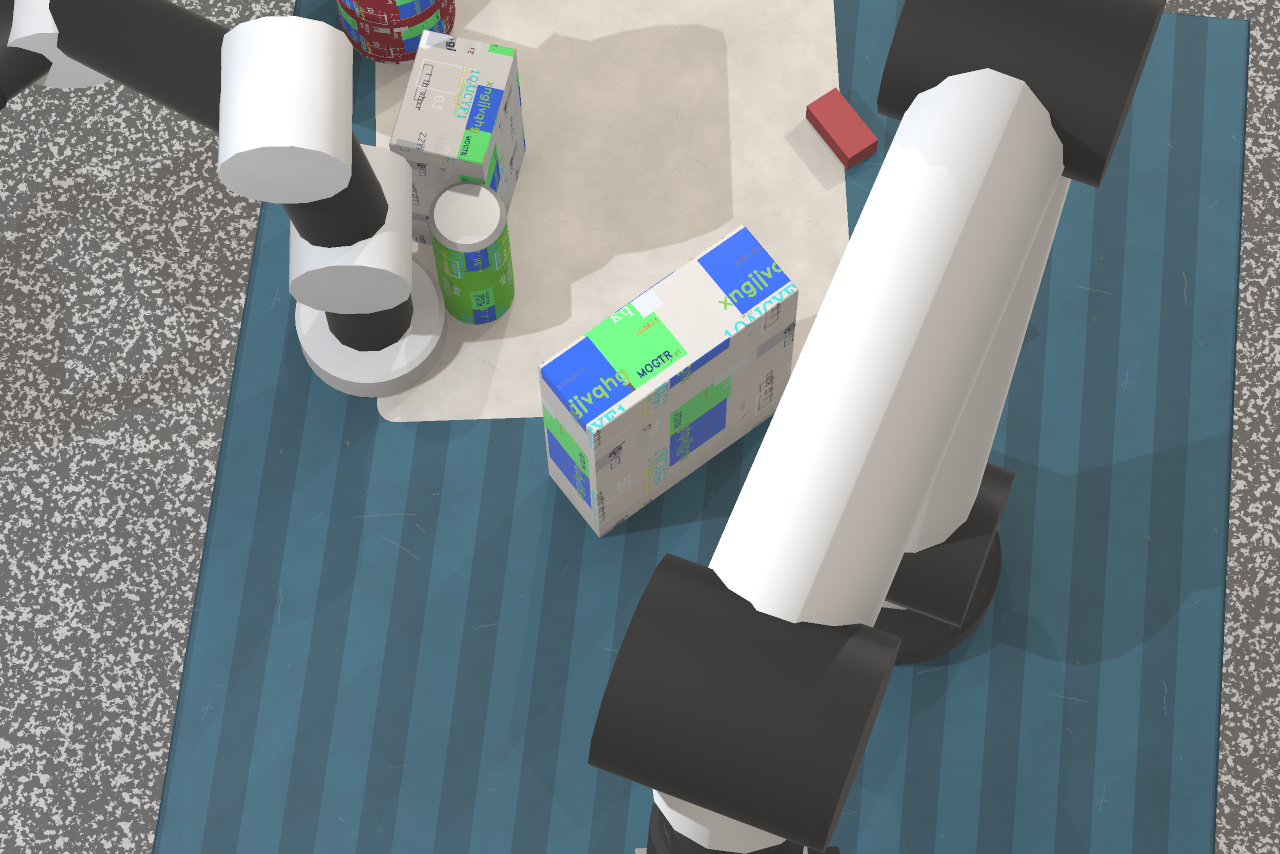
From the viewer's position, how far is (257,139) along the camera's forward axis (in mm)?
1843

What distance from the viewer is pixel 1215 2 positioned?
128.38 inches

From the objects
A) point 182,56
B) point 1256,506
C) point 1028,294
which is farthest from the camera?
point 1256,506

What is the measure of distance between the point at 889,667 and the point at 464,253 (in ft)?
2.37

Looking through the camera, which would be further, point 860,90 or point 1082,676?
point 860,90

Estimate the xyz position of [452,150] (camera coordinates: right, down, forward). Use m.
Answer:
(-0.127, -0.187, 2.092)

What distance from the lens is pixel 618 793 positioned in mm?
2092

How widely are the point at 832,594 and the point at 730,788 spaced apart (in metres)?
0.10

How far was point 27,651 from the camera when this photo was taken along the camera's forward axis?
301.4 cm

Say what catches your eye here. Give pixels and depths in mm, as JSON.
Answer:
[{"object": "block", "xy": [841, 128], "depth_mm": 2250}]

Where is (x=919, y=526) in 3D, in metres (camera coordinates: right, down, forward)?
(0.178, 0.063, 1.969)

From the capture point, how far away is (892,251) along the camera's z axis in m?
1.50

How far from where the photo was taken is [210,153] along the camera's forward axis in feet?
10.52

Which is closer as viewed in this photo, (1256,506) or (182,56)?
(182,56)

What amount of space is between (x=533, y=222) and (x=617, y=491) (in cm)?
25.0

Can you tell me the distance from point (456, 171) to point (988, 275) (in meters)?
0.68

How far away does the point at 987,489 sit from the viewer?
6.601 ft

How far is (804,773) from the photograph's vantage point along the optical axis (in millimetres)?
1421
